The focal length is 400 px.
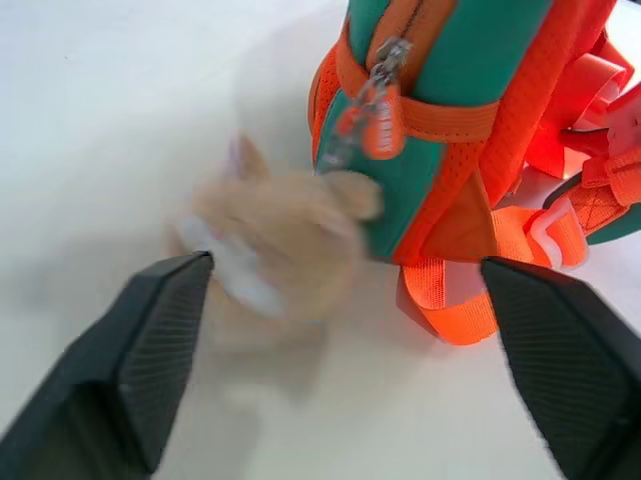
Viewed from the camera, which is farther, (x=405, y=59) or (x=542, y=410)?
(x=405, y=59)

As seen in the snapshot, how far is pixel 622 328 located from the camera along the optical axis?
0.066 m

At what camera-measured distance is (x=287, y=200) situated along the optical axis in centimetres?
14.3

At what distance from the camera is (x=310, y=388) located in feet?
0.571

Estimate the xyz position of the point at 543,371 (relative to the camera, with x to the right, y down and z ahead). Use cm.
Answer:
(4.4, 2.6, 7.7)

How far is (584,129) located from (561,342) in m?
0.215

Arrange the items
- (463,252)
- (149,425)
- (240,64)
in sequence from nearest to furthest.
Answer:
1. (149,425)
2. (463,252)
3. (240,64)

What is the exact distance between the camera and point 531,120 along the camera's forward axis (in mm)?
147

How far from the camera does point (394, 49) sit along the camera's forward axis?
0.126 meters

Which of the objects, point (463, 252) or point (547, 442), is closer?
point (547, 442)

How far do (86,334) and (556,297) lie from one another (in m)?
0.084

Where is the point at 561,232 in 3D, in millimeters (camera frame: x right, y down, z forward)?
(130, -5, 212)

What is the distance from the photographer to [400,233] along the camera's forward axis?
17.9cm

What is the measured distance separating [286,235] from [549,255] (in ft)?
0.504

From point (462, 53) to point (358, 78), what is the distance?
0.037 metres

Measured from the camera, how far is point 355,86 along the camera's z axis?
14.3cm

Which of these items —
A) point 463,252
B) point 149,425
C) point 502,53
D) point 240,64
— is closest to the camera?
point 149,425

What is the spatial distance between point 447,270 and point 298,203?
115 mm

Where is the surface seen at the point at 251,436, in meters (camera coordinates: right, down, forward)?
(-0.027, 0.077, 0.155)

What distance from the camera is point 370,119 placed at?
137 mm

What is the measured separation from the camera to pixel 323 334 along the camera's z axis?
0.189 m

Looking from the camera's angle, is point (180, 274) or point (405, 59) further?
point (405, 59)
